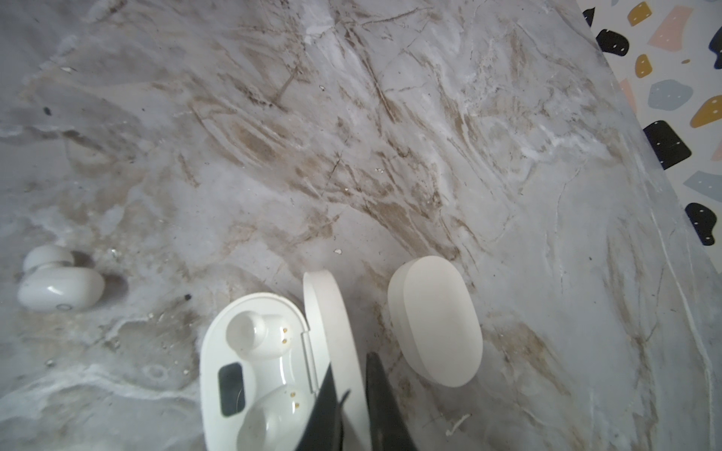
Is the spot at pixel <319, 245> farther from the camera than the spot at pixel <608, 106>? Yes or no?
No

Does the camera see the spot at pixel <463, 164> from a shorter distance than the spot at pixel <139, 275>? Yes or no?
No

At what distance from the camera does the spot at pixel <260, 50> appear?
16.1 centimetres

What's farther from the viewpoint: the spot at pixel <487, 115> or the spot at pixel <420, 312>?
The spot at pixel <487, 115>

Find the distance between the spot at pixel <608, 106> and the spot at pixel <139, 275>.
47.4 centimetres

